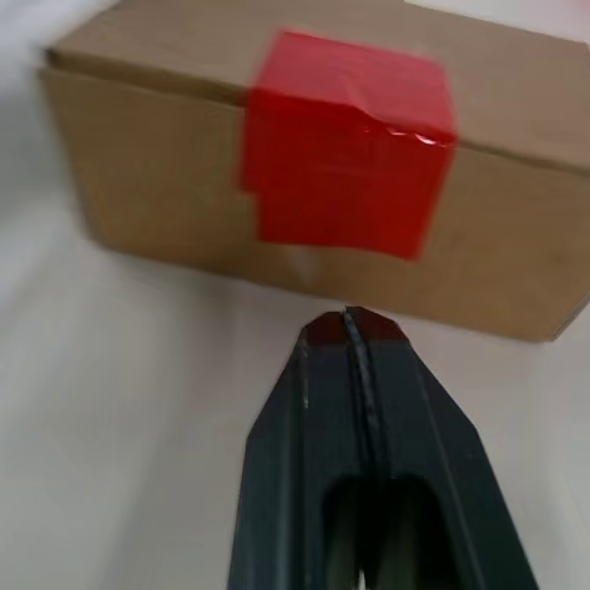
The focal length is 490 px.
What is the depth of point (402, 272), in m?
0.131
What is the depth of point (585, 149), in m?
0.112
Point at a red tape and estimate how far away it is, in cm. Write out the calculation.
Pixel: (344, 144)
Edges: (243, 130), (451, 164)
Span in the image = sqrt((451 - 243)^2 + (164 - 130)^2) = 211 px
Physical span: about 4.7 cm
Distance from the camera = focal length * physical span / span in the image = 490 * 4.7 / 211 = 10.9 cm
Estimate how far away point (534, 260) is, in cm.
12.3
